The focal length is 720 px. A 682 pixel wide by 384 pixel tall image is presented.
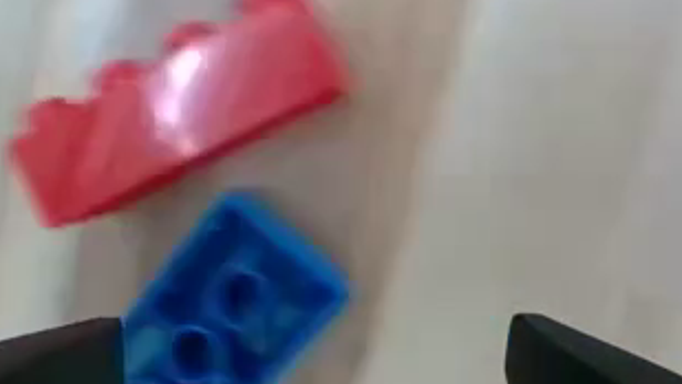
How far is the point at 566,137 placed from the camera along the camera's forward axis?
17.1 cm

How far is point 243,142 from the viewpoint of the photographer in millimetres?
153

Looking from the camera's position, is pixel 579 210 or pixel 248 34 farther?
pixel 579 210

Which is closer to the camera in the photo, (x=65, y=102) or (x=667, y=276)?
(x=65, y=102)

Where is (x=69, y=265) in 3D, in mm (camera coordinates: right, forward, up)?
(-69, 173, -19)

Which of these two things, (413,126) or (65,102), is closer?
(65,102)

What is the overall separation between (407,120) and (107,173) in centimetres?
7.0

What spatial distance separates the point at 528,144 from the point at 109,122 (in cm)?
9.4

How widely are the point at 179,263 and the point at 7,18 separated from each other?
0.256 ft

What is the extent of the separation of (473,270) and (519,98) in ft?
0.14

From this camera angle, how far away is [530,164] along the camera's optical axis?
17.2 centimetres

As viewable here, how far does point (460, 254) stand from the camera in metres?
0.17

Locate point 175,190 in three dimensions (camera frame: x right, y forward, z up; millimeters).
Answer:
(-41, 172, 0)

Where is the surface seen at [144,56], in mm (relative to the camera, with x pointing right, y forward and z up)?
(-48, 170, 33)

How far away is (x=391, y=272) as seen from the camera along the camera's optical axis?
17.3cm

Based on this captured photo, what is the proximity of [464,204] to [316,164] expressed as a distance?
36 millimetres

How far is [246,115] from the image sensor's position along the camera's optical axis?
142 mm

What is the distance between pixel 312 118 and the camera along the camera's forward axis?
171 millimetres

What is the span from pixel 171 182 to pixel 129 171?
28 mm

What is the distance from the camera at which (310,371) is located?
175mm

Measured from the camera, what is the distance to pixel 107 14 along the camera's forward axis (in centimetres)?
16.9
